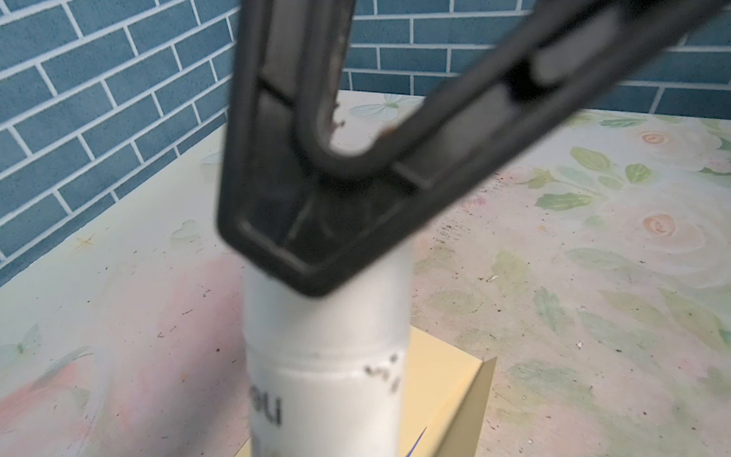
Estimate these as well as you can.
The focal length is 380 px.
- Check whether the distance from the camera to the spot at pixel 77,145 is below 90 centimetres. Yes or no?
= Yes.
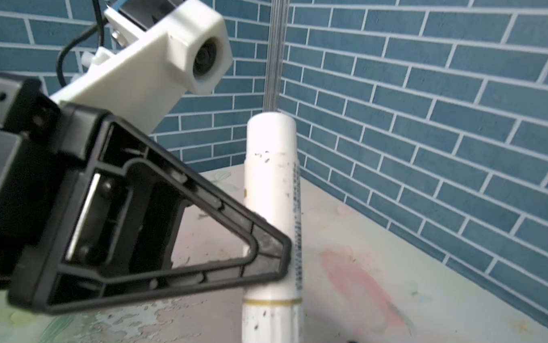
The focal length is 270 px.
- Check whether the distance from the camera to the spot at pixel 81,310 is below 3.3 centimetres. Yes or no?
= No.
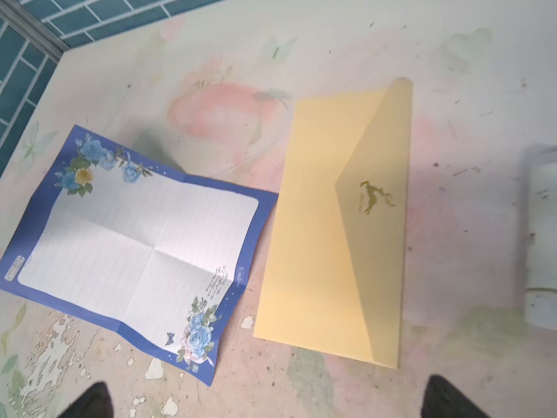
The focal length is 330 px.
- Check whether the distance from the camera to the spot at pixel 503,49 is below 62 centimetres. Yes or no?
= Yes.
